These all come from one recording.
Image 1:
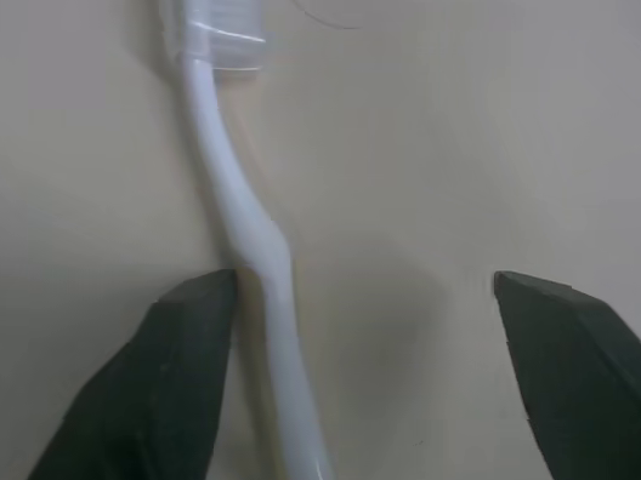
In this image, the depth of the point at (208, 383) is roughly 0.08 m.
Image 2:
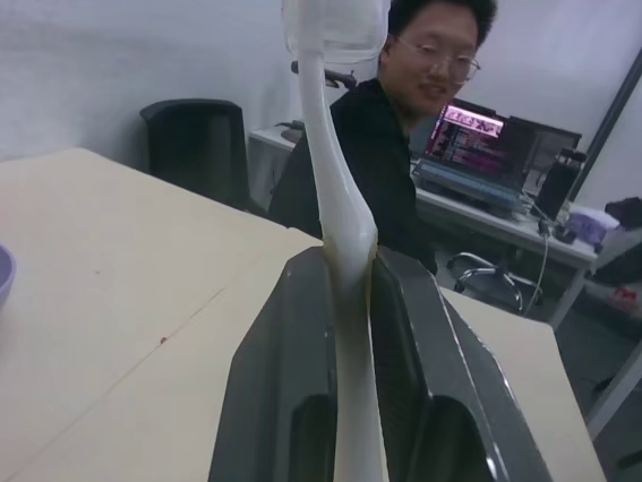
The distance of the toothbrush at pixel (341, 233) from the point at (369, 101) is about 0.82 m.
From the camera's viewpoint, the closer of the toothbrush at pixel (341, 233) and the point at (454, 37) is the toothbrush at pixel (341, 233).
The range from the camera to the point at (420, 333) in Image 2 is 0.07 m.
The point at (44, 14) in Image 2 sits 0.73 m from the camera.
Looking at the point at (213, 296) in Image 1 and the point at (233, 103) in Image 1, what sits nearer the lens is the point at (213, 296) in Image 1.
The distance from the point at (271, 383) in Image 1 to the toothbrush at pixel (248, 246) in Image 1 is 0.03 m.
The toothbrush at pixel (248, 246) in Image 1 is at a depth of 0.10 m.
